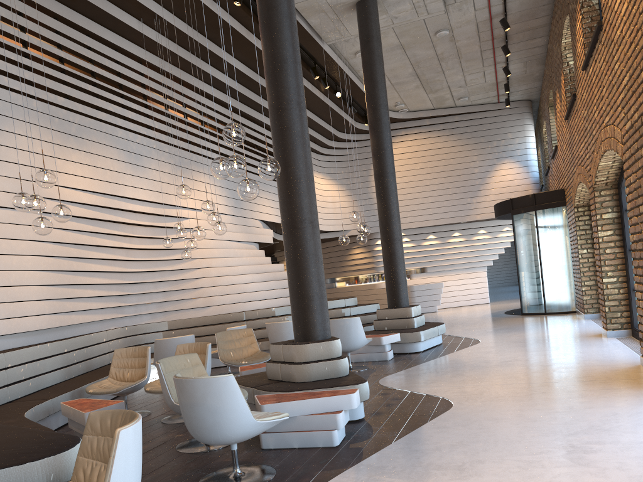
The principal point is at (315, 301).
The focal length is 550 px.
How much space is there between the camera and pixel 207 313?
10274 millimetres

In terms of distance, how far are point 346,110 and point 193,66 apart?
618cm

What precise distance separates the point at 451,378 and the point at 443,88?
35.9 ft

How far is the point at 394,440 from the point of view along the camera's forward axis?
4.27 metres

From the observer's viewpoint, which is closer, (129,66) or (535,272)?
(129,66)

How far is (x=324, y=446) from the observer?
427cm

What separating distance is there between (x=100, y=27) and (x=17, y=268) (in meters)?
4.05

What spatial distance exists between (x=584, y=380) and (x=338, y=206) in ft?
41.2

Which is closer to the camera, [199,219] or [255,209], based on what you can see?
[199,219]

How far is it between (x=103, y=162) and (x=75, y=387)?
10.9 feet

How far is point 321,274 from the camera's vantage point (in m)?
5.48

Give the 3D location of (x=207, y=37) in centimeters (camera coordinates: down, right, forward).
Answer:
(-461, -188, 968)

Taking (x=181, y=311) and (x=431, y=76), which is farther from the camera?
(x=431, y=76)

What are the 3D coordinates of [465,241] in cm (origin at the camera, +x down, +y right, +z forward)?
(-194, 495, 1819)

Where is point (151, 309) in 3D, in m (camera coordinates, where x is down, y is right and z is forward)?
(0.15, -2.90, 9.78)

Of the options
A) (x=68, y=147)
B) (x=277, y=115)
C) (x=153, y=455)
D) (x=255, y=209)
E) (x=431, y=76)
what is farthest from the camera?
(x=431, y=76)

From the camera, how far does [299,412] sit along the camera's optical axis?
14.3ft

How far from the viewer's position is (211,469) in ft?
13.2

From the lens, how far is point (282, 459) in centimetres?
411

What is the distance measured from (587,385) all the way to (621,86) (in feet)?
10.0

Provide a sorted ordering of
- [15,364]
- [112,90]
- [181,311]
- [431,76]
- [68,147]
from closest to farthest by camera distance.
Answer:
[15,364] → [68,147] → [112,90] → [181,311] → [431,76]

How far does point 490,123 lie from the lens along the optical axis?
1687 cm

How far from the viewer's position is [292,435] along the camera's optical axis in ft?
14.2
